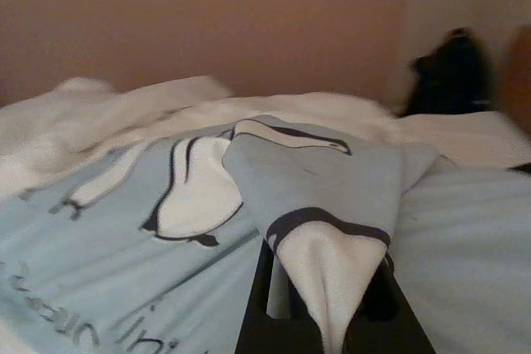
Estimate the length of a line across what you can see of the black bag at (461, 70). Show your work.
Actual size: about 30.5 cm
Edge pixels: (414, 72), (488, 69)
Size in pixels = sqrt((488 - 414)^2 + (72 - 69)^2) = 74 px
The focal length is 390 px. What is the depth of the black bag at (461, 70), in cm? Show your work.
Distance from the camera = focal length * actual size / size in pixels = 390 * 30.5 / 74 = 160.7 cm
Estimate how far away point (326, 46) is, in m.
2.059
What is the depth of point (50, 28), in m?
2.150
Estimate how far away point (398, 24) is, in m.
1.959
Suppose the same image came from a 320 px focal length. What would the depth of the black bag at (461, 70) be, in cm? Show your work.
Distance from the camera = focal length * actual size / size in pixels = 320 * 30.5 / 74 = 131.9 cm
